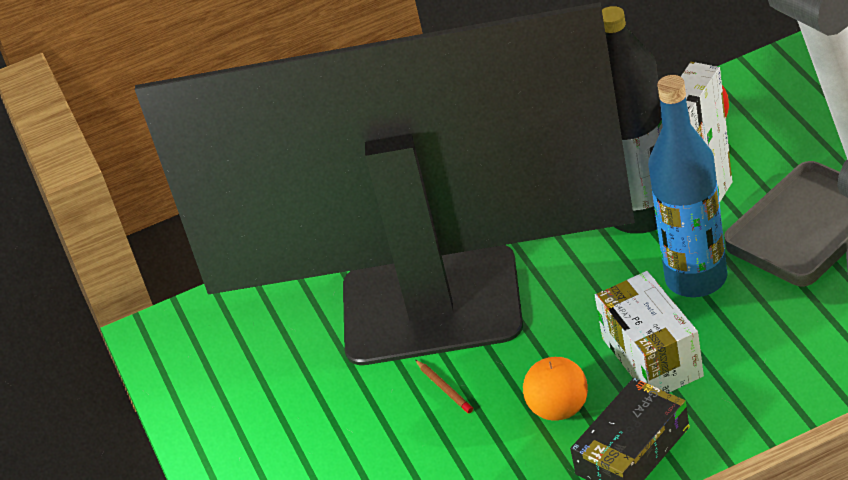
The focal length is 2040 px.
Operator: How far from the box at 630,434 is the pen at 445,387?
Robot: ~26 centimetres
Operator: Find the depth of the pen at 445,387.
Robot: The depth is 240 centimetres.
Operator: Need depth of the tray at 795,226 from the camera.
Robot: About 250 centimetres from the camera.
